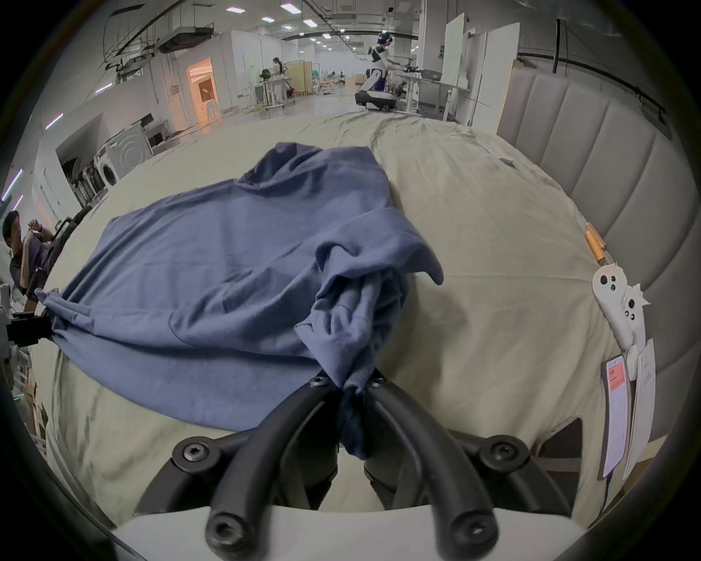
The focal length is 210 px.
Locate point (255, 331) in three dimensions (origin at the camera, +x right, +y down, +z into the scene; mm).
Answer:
(-65, 35, 129)

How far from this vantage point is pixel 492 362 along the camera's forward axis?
0.425 feet

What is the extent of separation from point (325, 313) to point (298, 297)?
0.035 metres

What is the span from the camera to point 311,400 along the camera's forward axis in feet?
0.239

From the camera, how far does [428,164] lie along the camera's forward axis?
1.024ft

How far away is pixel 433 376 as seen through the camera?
129 millimetres

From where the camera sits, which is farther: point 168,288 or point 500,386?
point 168,288

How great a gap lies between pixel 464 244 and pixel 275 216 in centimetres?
20.7

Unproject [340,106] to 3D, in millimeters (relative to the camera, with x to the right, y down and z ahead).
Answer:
(-210, -3396, 3120)

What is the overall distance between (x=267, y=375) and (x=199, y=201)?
28.2cm

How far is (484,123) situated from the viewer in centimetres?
175.0

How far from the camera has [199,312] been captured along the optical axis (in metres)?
0.138

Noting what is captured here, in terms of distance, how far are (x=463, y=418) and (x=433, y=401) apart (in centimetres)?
2.7

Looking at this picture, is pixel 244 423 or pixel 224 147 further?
pixel 224 147

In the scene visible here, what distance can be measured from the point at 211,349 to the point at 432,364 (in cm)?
16.5

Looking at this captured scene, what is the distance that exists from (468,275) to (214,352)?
0.228 m

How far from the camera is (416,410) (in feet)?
0.209

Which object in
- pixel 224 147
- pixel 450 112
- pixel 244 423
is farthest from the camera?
pixel 450 112

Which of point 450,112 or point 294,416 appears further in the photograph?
point 450,112

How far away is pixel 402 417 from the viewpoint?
0.061 metres

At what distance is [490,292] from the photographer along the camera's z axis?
0.542ft

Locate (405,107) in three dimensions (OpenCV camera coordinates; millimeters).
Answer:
(1014, -3241, 2898)

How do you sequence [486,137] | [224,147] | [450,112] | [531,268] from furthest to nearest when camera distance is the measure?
1. [450,112]
2. [486,137]
3. [224,147]
4. [531,268]
